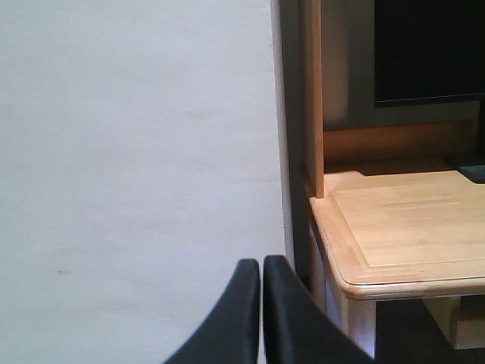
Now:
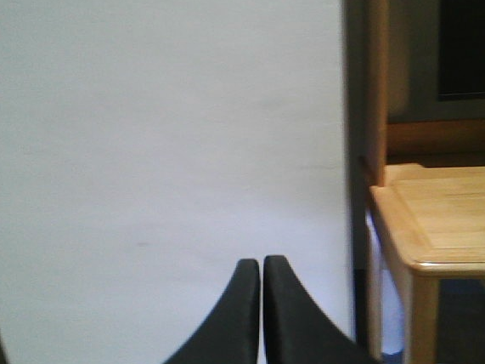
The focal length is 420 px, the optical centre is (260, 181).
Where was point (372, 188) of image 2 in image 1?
[311, 200]
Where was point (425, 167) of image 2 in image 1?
[364, 175]
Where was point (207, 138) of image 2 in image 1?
[132, 152]
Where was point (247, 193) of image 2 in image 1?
[180, 210]
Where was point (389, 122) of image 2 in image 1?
[326, 130]
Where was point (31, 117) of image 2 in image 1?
out of view
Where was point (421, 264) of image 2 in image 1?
[357, 287]
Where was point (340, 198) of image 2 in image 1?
[278, 211]
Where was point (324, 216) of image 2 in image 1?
[264, 231]
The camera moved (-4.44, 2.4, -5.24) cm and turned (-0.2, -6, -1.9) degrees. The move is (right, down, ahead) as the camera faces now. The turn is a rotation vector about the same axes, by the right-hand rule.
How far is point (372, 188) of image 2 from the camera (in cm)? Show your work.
Match in image 1: (311, 200)
Lens distortion: small
Corrected for the turn = (311, 200) rotated by (0.2, 6, 1.9) degrees = (356, 201)
Parallax in x = 356 - 372 = -16 px
Pixels from centre = 356 - 260 = 96 px
Depth = (focal length · move right - pixels from centre · move ahead) / parallax = (420 · (-4.44) - 96 · (-5.24)) / (-16) = (-1864.8 - (-503.04)) / (-16) = -1361.76 / (-16) = 85.1 cm
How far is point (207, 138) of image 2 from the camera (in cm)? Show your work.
Match in image 1: (132, 152)
Lens distortion: small
Corrected for the turn = (132, 152) rotated by (0.2, 6, 1.9) degrees = (180, 148)
Parallax in x = 180 - 207 = -27 px
Pixels from centre = 180 - 260 = -80 px
Depth = (focal length · move right - pixels from centre · move ahead) / parallax = (420 · (-4.44) - (-80) · (-5.24)) / (-27) = (-1864.8 - 419.2) / (-27) = -2284 / (-27) = 84.6 cm
